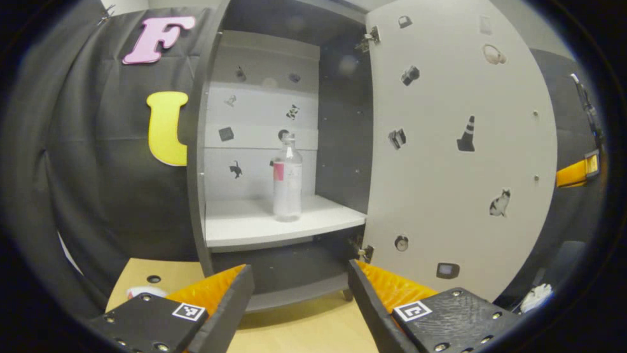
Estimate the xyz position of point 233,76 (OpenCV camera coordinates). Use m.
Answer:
(-0.245, -0.351, 0.524)

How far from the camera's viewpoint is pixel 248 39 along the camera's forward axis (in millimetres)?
512

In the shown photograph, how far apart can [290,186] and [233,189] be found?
0.833 feet

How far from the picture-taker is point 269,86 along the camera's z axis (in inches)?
22.98

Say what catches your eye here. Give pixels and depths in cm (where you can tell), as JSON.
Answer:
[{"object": "grey cabinet", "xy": [200, 143]}, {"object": "clear bottle", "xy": [288, 177]}, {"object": "door", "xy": [461, 155], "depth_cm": 26.4}]

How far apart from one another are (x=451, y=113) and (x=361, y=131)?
247 mm

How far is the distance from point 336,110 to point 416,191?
1.205 ft

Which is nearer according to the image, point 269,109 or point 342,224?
point 342,224

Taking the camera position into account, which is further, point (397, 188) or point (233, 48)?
point (233, 48)

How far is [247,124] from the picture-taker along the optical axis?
1.879 feet

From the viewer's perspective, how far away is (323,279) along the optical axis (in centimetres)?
47.0

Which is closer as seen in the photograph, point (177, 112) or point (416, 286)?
point (416, 286)

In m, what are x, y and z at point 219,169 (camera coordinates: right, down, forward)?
(-0.281, -0.021, 0.559)

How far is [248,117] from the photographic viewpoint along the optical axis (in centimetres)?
57.2

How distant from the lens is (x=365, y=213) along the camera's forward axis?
48.2 cm

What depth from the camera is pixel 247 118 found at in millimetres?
571

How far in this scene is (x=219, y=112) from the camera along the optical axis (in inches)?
20.73

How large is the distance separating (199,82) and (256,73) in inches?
15.17
